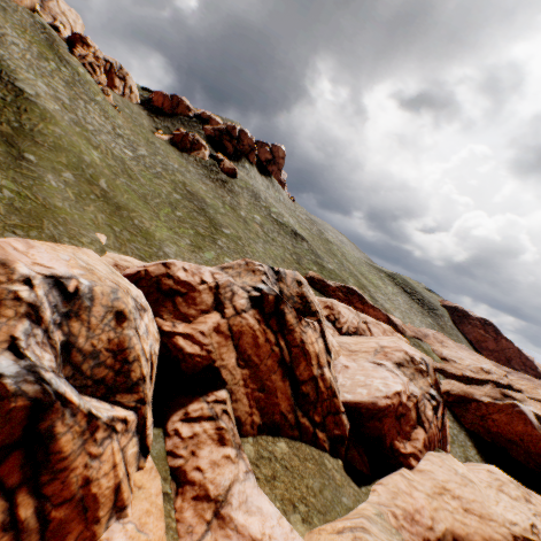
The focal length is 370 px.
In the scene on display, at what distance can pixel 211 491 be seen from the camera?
14661 mm

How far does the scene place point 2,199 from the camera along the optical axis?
22473mm

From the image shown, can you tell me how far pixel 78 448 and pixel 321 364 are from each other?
1659cm

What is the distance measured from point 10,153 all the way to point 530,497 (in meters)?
46.7

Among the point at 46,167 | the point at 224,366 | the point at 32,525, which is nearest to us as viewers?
the point at 32,525

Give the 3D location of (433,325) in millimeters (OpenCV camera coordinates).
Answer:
(31990, 11028, 71787)

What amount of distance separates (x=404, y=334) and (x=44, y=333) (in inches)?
2046

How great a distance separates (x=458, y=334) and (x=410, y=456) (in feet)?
200

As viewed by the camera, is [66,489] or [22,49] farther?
[22,49]

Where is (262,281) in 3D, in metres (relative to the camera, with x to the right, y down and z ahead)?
(-0.54, 0.84, 24.44)

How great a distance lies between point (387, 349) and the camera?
109 feet

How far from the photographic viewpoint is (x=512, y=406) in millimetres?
38256

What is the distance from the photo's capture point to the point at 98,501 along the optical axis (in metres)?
11.1

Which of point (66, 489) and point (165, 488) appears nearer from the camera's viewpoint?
point (66, 489)

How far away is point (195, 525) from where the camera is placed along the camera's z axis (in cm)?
1348

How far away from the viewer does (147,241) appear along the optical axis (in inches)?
1198

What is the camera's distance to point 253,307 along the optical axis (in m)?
22.4

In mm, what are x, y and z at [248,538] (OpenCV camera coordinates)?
(-840, 10315, 13444)

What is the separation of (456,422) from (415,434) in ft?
56.8

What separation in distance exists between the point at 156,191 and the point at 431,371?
111 ft

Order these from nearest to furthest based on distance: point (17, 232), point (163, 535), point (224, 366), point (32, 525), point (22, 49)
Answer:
point (32, 525) < point (163, 535) < point (224, 366) < point (17, 232) < point (22, 49)

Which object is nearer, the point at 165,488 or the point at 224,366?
the point at 165,488

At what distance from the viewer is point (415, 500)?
845 inches
